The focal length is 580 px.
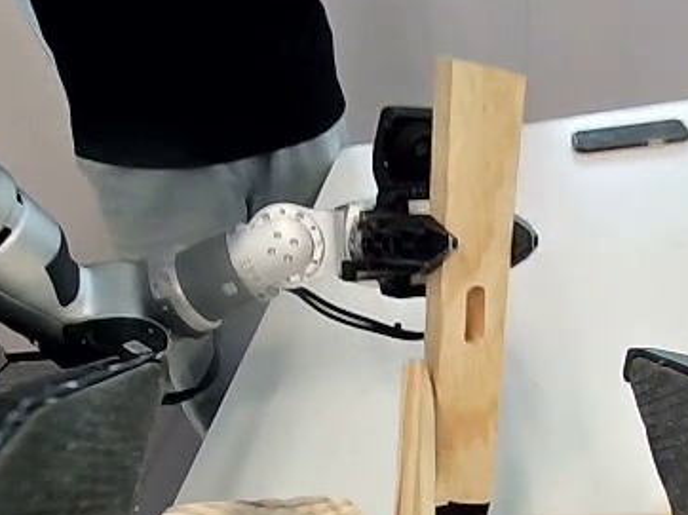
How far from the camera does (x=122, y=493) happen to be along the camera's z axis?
8.5 centimetres

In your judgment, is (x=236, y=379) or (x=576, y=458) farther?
(x=236, y=379)

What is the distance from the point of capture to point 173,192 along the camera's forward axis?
88.0 centimetres

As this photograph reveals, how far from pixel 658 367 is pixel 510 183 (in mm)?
181

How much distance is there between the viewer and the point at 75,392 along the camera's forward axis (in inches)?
3.01

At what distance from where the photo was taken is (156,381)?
9.9 centimetres

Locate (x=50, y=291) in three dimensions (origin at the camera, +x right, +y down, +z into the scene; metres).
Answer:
(-0.201, 0.025, 0.417)

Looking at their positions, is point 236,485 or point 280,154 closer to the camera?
point 236,485

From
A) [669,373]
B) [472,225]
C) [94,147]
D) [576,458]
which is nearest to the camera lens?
[669,373]

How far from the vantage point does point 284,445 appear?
447 millimetres

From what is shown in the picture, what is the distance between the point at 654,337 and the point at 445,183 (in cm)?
31.1

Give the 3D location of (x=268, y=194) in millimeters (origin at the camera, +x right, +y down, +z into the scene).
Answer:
(-114, -95, 931)

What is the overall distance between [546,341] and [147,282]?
33.0cm

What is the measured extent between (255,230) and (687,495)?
0.364 meters

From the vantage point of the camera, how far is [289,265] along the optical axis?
0.412 m

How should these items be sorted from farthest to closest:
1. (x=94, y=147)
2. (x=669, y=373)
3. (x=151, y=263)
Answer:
(x=94, y=147)
(x=151, y=263)
(x=669, y=373)

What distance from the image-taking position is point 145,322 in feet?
1.431

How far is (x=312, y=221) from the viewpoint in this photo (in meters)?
0.418

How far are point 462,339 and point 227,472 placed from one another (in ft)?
0.847

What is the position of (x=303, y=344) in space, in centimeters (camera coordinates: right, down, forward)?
(-3.9, 8.4, 55.5)

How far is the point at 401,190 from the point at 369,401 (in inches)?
8.32

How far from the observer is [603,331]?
479 millimetres

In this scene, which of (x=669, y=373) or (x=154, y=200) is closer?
(x=669, y=373)
